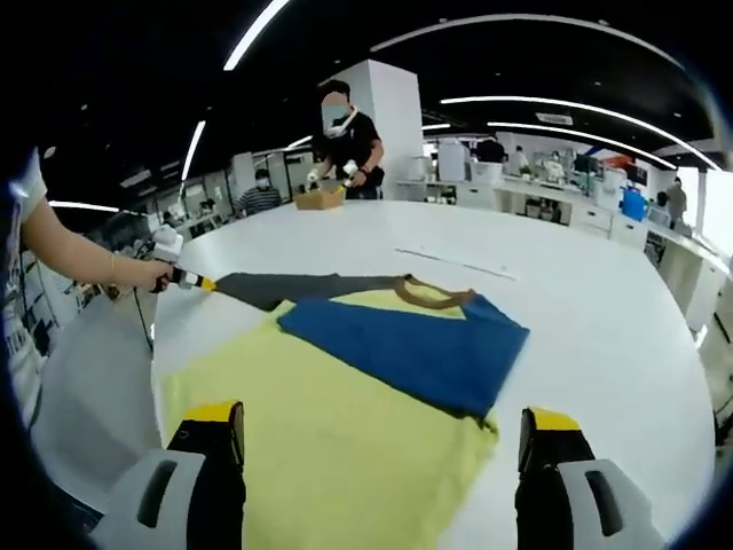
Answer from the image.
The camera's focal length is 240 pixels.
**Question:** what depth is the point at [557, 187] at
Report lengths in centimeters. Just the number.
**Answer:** 353.7

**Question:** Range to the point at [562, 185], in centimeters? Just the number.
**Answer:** 378.5

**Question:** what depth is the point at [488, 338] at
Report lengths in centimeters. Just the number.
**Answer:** 27.2

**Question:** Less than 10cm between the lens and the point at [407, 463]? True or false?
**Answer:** false

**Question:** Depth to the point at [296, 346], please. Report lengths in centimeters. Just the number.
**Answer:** 30.5

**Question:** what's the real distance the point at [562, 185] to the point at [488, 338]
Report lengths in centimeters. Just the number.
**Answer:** 582.3

